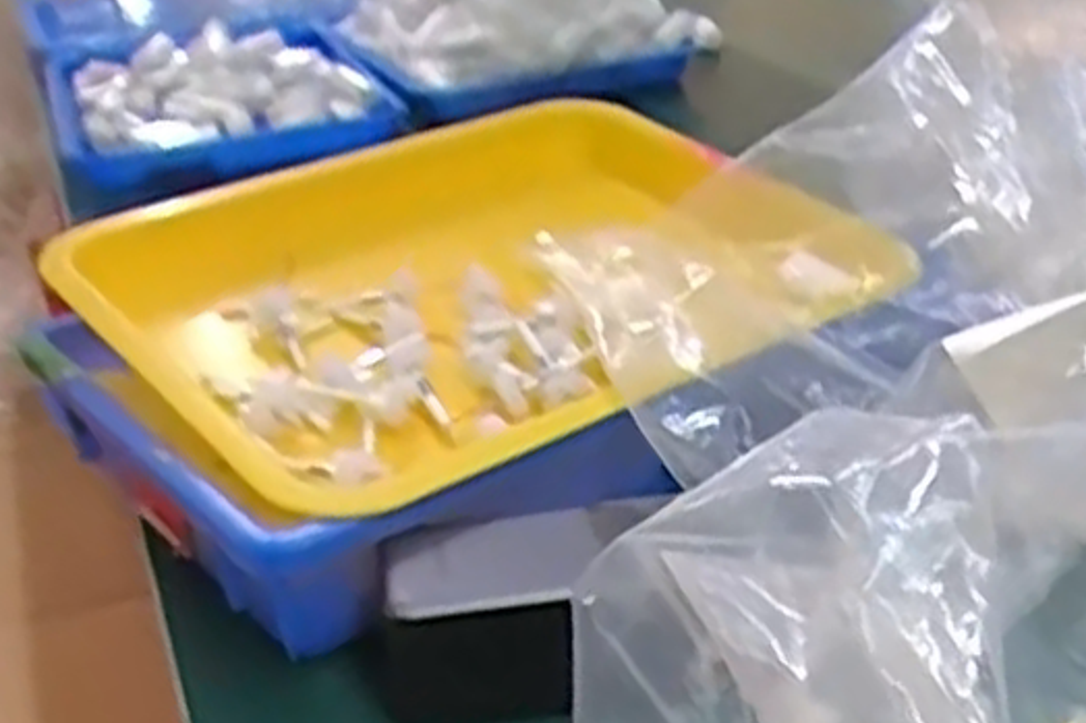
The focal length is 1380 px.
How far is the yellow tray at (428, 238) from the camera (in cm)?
62.1
